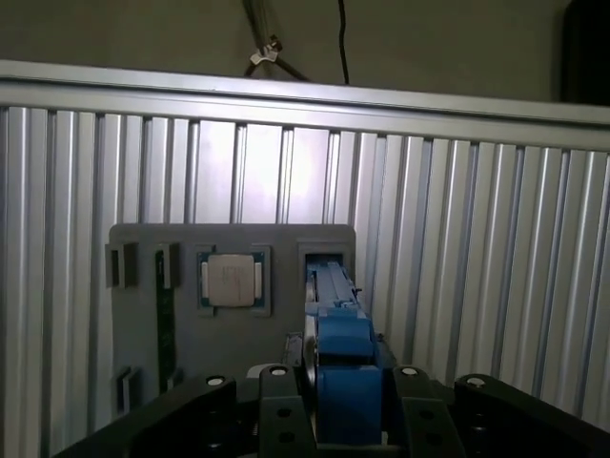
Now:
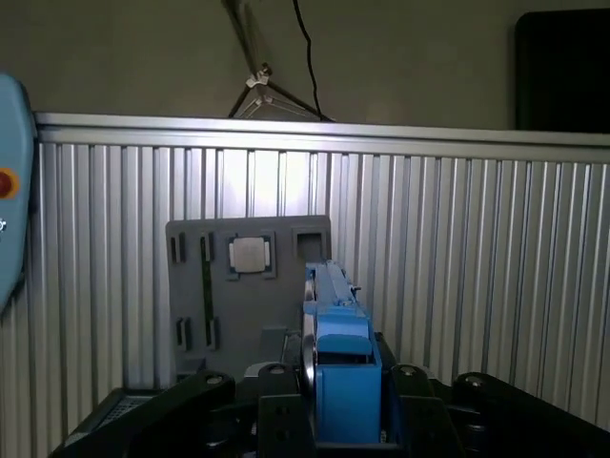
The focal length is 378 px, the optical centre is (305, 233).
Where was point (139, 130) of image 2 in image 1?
[77, 87]
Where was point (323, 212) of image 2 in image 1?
[345, 220]
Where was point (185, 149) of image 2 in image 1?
[143, 118]
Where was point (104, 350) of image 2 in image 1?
[14, 409]
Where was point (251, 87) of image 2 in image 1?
[256, 64]
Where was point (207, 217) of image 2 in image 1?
[172, 220]
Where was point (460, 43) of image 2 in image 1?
[500, 29]
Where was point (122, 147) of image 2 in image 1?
[51, 111]
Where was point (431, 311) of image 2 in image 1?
[497, 372]
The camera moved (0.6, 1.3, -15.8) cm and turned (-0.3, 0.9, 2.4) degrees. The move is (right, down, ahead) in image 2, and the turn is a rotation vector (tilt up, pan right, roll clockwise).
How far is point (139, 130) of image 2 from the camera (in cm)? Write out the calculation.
Same point in image 1: (77, 87)
Lens distortion: small
Corrected for the turn = (77, 87) rotated by (0.3, -0.9, -2.4) degrees = (62, 93)
Disparity in x = 62 - 139 = -77 px
Pixels from centre = 62 - 305 = -243 px
Depth = (focal length * move right - pixels from centre * move ahead) / disparity = (378 * 0.6 - (-243) * (-15.8)) / (-77) = (226.8 - 3839.4) / (-77) = -3612.6 / (-77) = 46.9 cm
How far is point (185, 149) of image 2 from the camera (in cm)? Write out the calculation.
Same point in image 1: (143, 118)
Lens distortion: small
Corrected for the turn = (143, 118) rotated by (0.3, -0.9, -2.4) degrees = (131, 122)
Disparity in x = 131 - 185 = -54 px
Pixels from centre = 131 - 305 = -174 px
Depth = (focal length * move right - pixels from centre * move ahead) / disparity = (378 * 0.6 - (-174) * (-15.8)) / (-54) = (226.8 - 2749.2) / (-54) = -2522.4 / (-54) = 46.7 cm
